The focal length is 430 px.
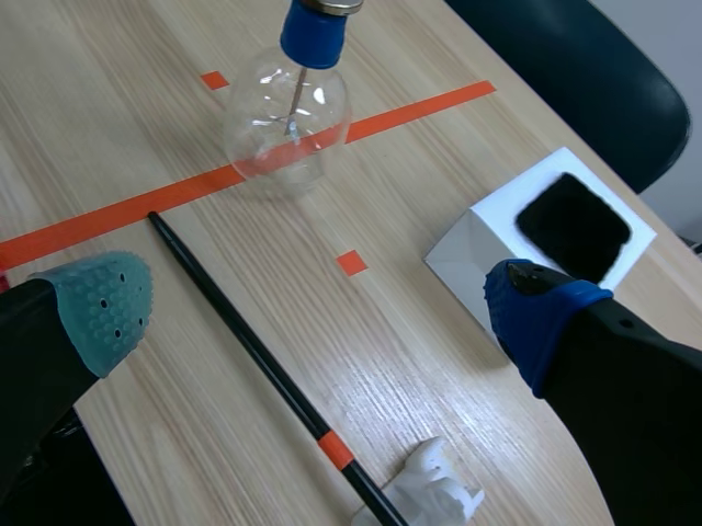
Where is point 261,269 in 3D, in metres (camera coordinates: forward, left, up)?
(0.321, 0.072, -0.006)

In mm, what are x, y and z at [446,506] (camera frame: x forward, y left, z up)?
(236, -49, -137)

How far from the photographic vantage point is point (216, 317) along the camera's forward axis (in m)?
0.293

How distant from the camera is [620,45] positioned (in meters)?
0.574

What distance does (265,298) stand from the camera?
31.1cm

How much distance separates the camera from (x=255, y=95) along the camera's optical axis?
11.46 inches

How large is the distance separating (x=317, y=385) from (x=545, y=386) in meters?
0.217

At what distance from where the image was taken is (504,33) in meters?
0.616

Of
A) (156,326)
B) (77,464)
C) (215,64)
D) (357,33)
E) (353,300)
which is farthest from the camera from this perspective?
(357,33)

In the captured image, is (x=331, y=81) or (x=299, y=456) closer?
(x=299, y=456)

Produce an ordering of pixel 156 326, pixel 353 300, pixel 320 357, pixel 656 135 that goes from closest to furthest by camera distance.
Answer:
1. pixel 156 326
2. pixel 320 357
3. pixel 353 300
4. pixel 656 135

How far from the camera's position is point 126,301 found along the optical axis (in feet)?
0.335

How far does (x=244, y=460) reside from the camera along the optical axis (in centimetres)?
25.8

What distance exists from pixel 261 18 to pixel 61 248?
323 mm

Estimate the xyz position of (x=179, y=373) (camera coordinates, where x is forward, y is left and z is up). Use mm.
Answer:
(269, 113, -71)

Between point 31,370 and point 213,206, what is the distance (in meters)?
0.268

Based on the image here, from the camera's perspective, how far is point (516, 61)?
61.3 centimetres

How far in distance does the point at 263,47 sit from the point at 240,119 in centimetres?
18.1

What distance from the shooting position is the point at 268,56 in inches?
11.35

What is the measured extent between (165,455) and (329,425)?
0.096 meters

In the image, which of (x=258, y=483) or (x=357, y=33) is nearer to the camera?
(x=258, y=483)

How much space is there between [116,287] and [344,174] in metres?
0.308

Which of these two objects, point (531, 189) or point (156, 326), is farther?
point (531, 189)
